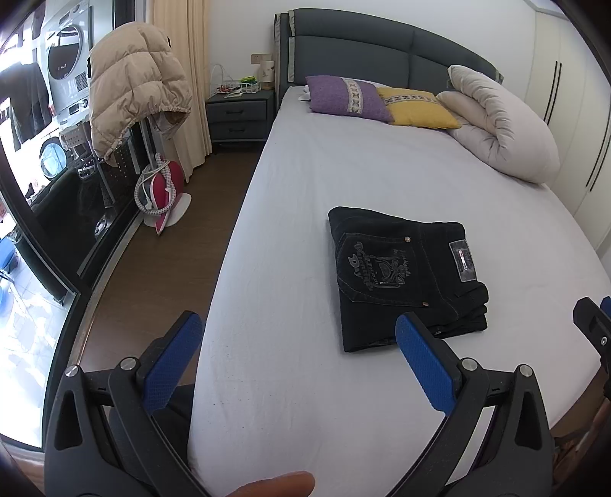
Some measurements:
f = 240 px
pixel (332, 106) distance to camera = 935 millimeters
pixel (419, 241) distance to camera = 338 millimeters
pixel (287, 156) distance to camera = 563 millimeters
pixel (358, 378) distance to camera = 216 millimeters
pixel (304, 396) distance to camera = 203 millimeters
